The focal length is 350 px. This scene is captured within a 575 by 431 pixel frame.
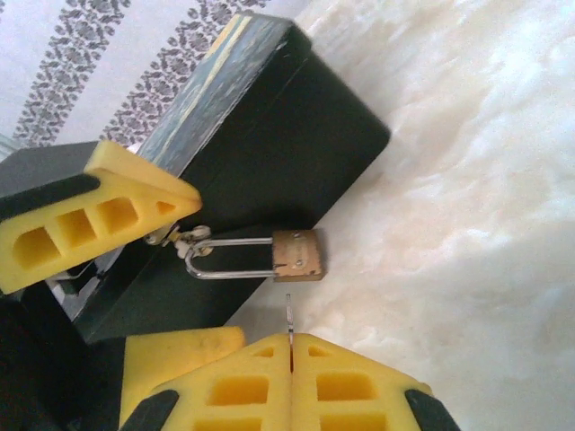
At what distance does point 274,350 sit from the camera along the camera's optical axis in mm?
80

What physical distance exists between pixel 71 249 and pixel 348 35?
304mm

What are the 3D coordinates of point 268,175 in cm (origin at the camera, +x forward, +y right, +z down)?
(19.0, -1.0, -2.4)

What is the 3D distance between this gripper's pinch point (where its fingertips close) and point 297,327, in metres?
0.099

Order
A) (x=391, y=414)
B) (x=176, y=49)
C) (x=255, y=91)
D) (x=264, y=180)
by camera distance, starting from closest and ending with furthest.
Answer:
1. (x=391, y=414)
2. (x=255, y=91)
3. (x=264, y=180)
4. (x=176, y=49)

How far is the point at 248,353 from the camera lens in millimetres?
79

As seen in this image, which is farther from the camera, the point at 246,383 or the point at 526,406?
the point at 526,406

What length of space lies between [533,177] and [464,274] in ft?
0.149

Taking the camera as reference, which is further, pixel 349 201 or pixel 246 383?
pixel 349 201

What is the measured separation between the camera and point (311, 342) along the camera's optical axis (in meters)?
0.084

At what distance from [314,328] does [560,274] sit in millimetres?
108

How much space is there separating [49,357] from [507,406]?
0.559 feet

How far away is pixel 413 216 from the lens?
0.551 feet

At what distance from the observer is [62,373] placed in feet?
0.495

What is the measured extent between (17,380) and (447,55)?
0.833ft

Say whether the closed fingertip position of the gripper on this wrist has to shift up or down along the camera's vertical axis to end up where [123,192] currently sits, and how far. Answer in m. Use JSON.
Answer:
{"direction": "up", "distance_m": 0.043}

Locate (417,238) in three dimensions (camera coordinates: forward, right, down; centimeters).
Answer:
(16.0, 5.9, 0.9)

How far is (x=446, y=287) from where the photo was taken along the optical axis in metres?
0.139

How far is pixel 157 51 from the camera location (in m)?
0.550

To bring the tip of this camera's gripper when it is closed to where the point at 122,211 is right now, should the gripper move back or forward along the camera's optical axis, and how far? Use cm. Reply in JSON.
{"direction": "forward", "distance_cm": 1.9}

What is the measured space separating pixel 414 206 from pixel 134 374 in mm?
151

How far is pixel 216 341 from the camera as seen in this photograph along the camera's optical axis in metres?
0.167

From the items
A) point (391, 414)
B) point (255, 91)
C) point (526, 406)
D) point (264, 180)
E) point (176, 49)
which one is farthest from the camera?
point (176, 49)

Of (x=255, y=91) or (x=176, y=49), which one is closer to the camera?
(x=255, y=91)

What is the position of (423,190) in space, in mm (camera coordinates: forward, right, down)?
(171, 66, -14)

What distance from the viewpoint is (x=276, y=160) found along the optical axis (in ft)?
0.615

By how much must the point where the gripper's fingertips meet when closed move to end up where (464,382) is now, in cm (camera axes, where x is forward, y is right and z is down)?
(2.5, 5.9, 2.0)
